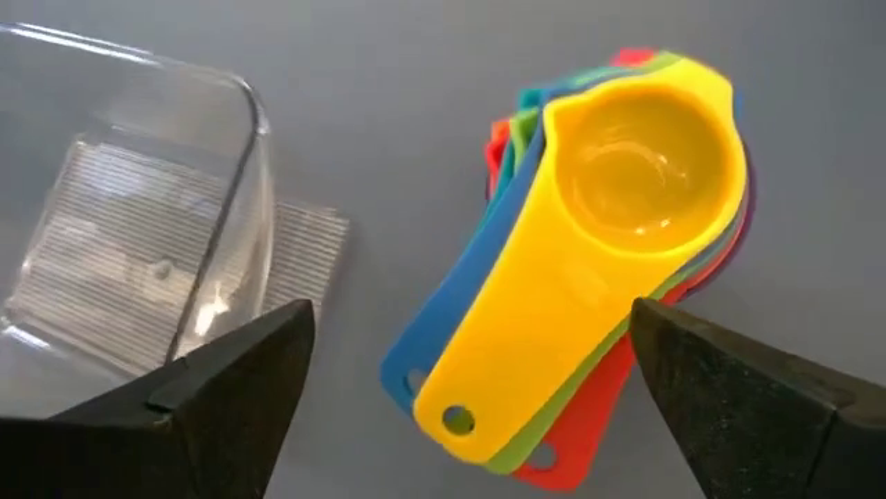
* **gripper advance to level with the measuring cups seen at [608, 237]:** 1.2 in
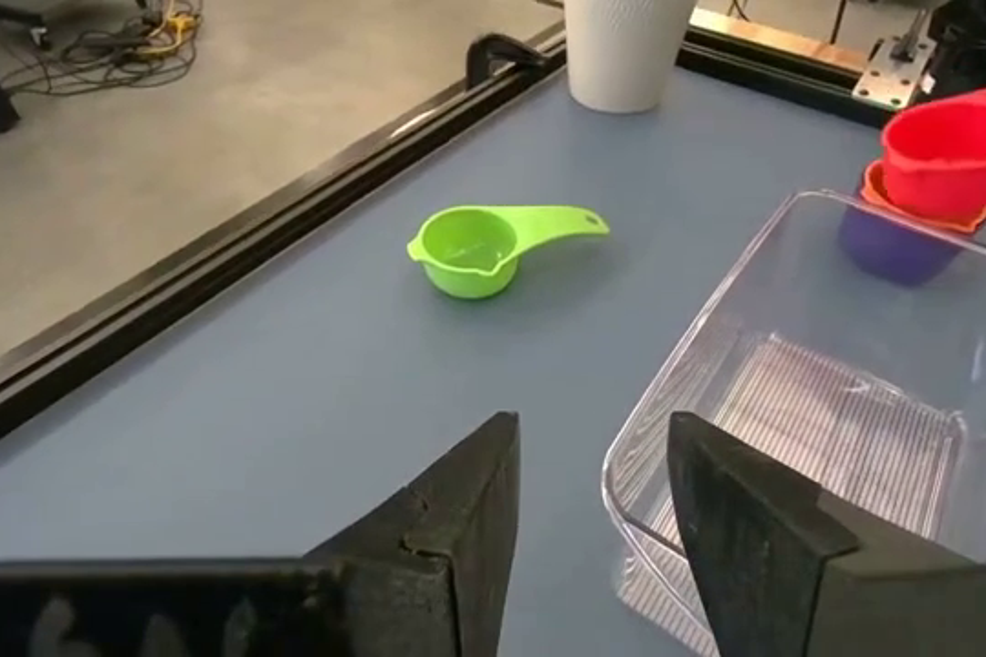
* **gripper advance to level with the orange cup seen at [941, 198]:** 10.1 in
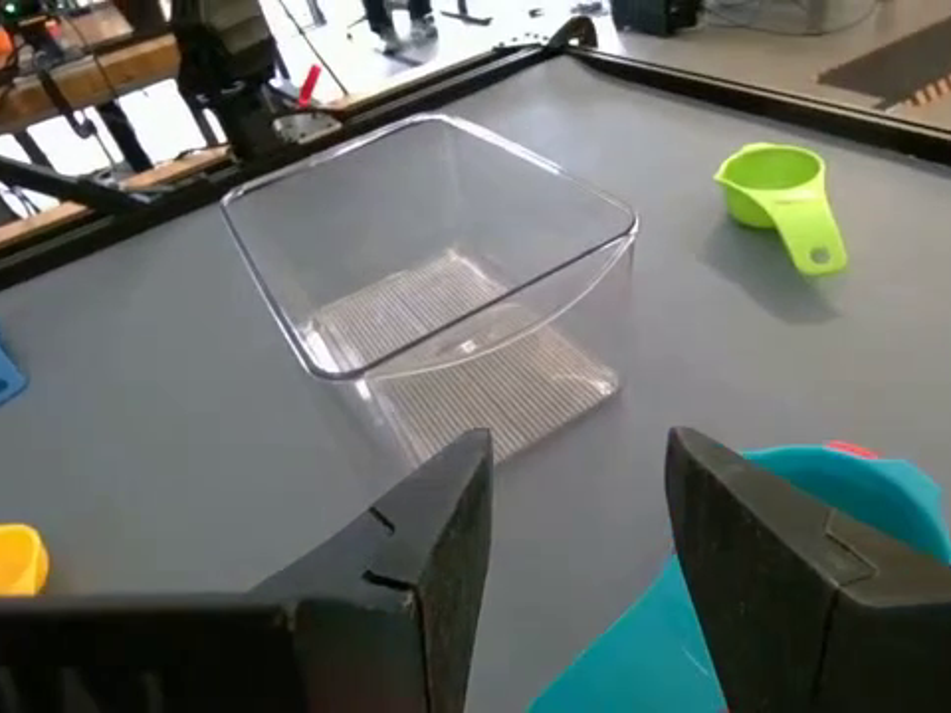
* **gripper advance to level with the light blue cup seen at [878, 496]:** 3.5 in
